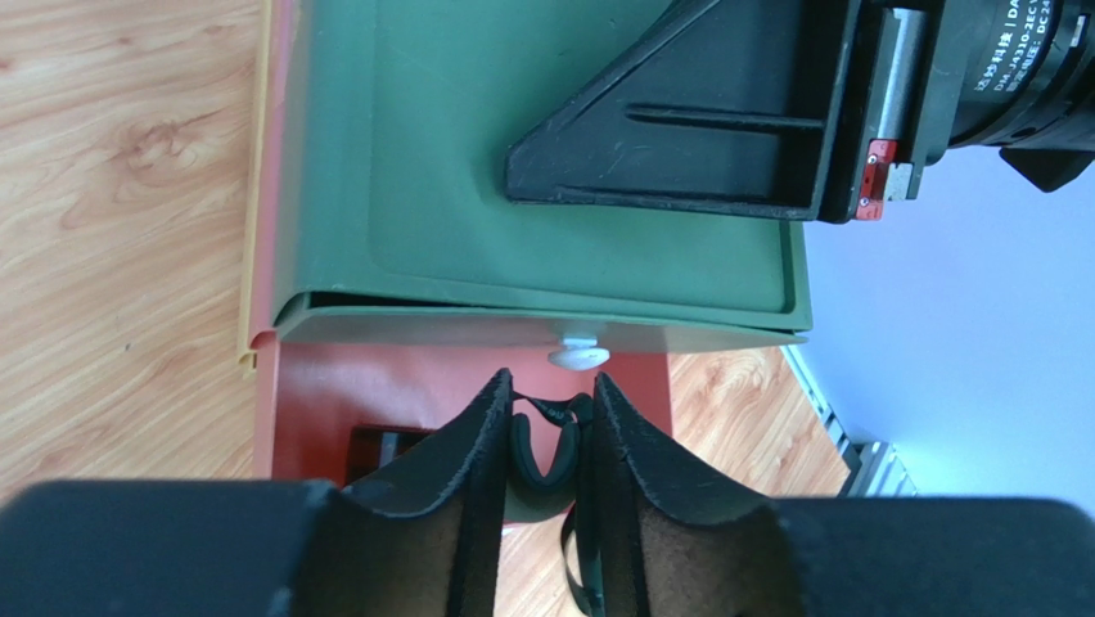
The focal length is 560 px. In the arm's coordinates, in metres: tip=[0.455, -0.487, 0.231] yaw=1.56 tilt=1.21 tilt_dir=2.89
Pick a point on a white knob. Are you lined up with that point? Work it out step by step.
White knob: at (580, 356)
Going straight down, the gripper lands at: (398, 412)
Error right in the image ≈ 0.025 m
Error up in the image ≈ 0.013 m
Image right, in the arm's axes = (cos(yaw), sin(yaw)) = (cos(1.56), sin(1.56)) = (0.011, 1.000)
Image up, in the arm's axes = (-sin(yaw), cos(yaw)) = (-1.000, 0.011)
Move = error right × image right + error up × image up = 0.025 × (0.011, 1.000) + 0.013 × (-1.000, 0.011) = (-0.013, 0.025) m
Target = tip + move = (0.455, -0.487) + (-0.013, 0.025) = (0.442, -0.462) m
Length of the move = √((-0.013)² + 0.025²) = 0.028 m
Lined up (within 0.02 m)? 0.028 ≥ 0.02, so no
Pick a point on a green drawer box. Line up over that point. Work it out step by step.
Green drawer box: at (419, 262)
Going straight down, the gripper lands at: (398, 412)
Error right in the image ≈ -0.039 m, ignoring height (the point only appears right of the landing spot because of the viewpoint)
Error up in the image ≈ 0.026 m
Image right, in the arm's axes = (cos(yaw), sin(yaw)) = (cos(1.56), sin(1.56)) = (0.011, 1.000)
Image up, in the arm's axes = (-sin(yaw), cos(yaw)) = (-1.000, 0.011)
Move = error right × image right + error up × image up = -0.039 × (0.011, 1.000) + 0.026 × (-1.000, 0.011) = (-0.026, -0.039) m
Target = tip + move = (0.455, -0.487) + (-0.026, -0.039) = (0.429, -0.526) m
Length of the move = √((-0.026)² + (-0.039)²) = 0.047 m
Lined up before moving (within 0.02 m)? 0.047 ≥ 0.02, so no
